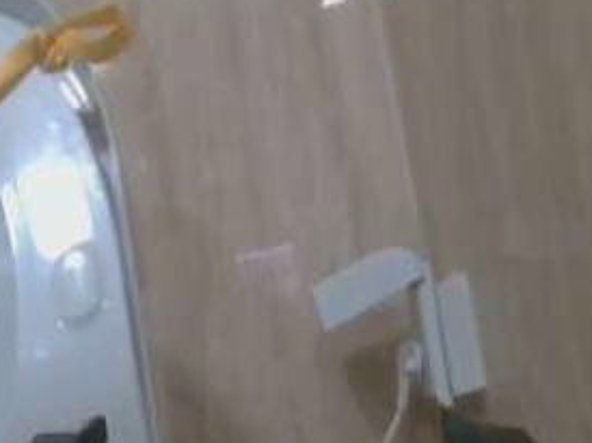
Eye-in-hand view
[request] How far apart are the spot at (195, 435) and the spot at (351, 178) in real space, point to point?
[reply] About 308 mm.
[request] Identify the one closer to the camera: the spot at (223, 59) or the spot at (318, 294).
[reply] The spot at (318, 294).
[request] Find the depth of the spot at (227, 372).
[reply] About 862 mm.
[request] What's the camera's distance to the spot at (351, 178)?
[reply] About 895 mm.
